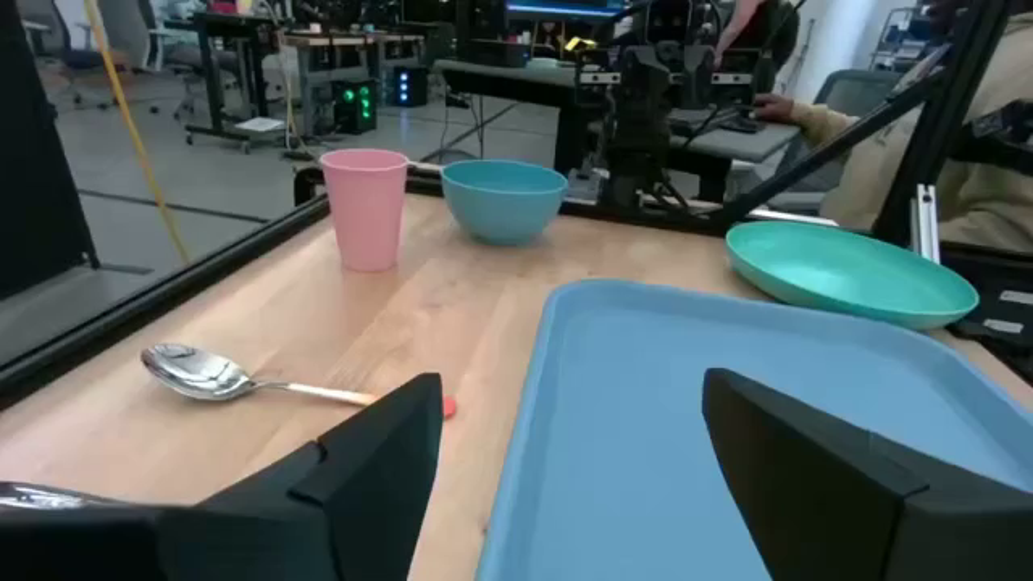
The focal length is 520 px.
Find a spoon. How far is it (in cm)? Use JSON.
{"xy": [191, 370], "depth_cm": 33.7}
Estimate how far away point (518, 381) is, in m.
0.396
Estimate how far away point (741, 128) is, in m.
1.234
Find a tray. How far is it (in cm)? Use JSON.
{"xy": [615, 509], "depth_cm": 29.4}
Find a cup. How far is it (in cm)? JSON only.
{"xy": [363, 171], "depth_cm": 47.8}
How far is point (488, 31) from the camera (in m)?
1.226
